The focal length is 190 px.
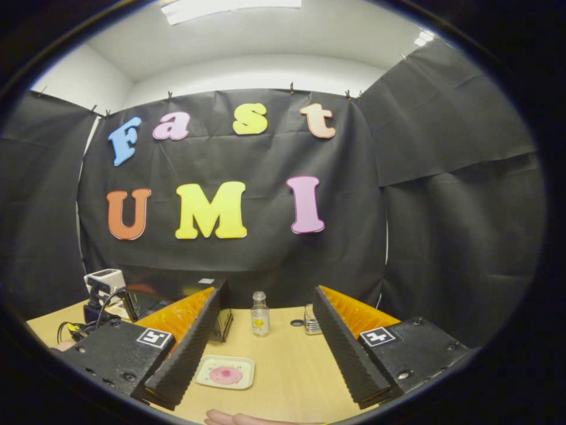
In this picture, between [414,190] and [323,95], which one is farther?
[323,95]

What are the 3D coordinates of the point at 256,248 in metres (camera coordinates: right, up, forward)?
(-0.115, -0.180, 0.823)

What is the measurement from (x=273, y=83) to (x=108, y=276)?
162.0 centimetres

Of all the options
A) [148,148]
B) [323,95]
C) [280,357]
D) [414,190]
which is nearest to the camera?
[280,357]

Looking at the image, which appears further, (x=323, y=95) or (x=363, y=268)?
(x=323, y=95)

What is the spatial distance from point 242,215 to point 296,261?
1.133 ft

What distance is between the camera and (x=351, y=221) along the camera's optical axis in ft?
2.923

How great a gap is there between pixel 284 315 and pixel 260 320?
0.726ft

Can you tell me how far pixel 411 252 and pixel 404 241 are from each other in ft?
0.244

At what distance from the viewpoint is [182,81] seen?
0.891m

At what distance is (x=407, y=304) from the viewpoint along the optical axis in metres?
0.633

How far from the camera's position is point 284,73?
3.359 feet

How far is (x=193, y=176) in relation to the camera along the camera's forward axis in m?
0.825

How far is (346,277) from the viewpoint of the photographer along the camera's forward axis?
2.806 feet

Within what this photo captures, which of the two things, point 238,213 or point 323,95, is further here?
point 323,95

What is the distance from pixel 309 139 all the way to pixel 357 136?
311 millimetres

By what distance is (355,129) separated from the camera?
97.6cm

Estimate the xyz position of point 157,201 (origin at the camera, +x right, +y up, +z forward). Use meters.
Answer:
(-0.616, 0.065, 0.786)

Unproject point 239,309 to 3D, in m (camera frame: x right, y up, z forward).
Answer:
(-0.191, -0.507, 0.751)

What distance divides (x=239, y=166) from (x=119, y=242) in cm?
79.0

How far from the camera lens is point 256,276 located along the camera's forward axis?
0.806 meters

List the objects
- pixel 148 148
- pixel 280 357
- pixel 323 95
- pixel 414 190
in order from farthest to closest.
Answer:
pixel 323 95
pixel 148 148
pixel 414 190
pixel 280 357

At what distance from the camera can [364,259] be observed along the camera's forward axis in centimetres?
87.0
